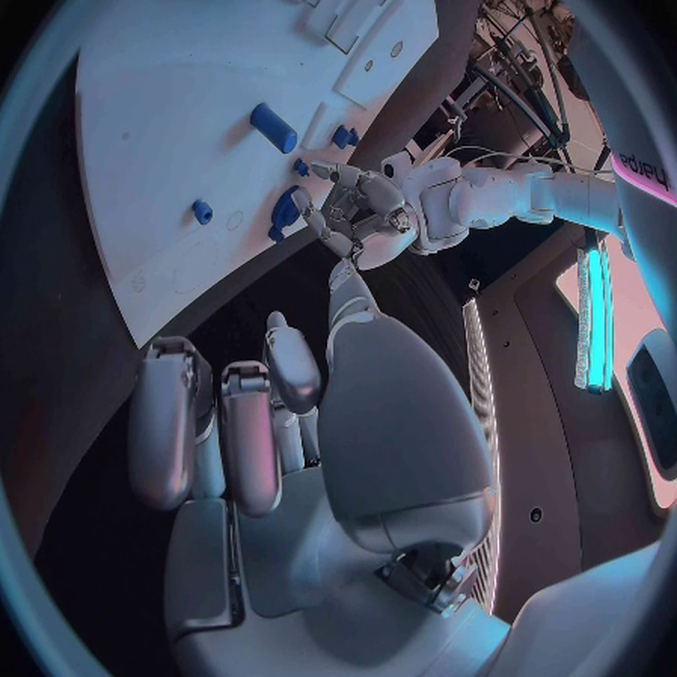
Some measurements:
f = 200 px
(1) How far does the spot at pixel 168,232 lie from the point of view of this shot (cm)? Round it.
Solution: Roughly 12 centimeters.
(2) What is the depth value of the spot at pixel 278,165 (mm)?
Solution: Roughly 192 millimeters.
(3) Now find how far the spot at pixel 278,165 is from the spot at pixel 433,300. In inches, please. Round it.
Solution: Roughly 92 inches.
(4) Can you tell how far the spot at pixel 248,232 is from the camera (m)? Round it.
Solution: Roughly 0.24 meters.
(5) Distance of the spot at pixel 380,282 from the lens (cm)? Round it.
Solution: Roughly 156 centimeters.
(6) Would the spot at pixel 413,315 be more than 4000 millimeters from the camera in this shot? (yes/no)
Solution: No.
